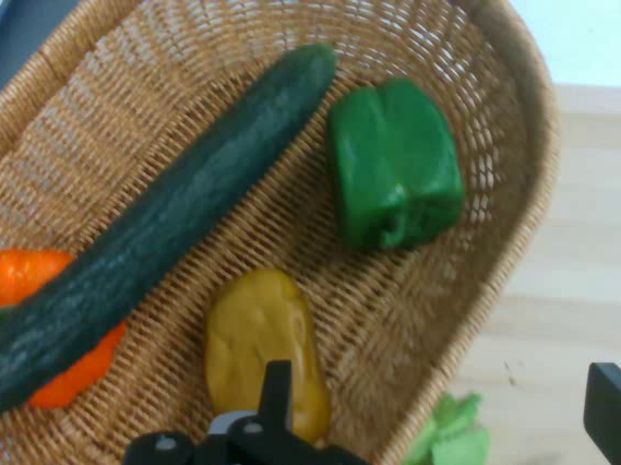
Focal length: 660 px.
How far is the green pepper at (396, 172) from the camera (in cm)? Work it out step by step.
Actual span ~ 8.6 cm
Endpoints: (383, 83), (408, 247)
Span in the image = sqrt((408 - 383)**2 + (247 - 83)**2) = 166 px
Depth = focal length * actual span / span in the image = 660 * 8.6 / 166 = 34.2 cm
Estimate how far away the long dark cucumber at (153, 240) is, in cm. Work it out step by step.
Actual span ~ 3.5 cm
Endpoints: (126, 210), (176, 264)
Span in the image = sqrt((176 - 126)**2 + (264 - 210)**2) = 74 px
Depth = focal length * actual span / span in the image = 660 * 3.5 / 74 = 31.2 cm
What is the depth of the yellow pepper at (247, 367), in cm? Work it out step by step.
Actual span ~ 5.2 cm
Endpoints: (205, 377), (315, 351)
Span in the image = sqrt((315 - 205)**2 + (377 - 351)**2) = 113 px
Depth = focal length * actual span / span in the image = 660 * 5.2 / 113 = 30.4 cm
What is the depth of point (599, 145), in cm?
39.1
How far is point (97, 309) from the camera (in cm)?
28.7
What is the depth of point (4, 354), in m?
0.264
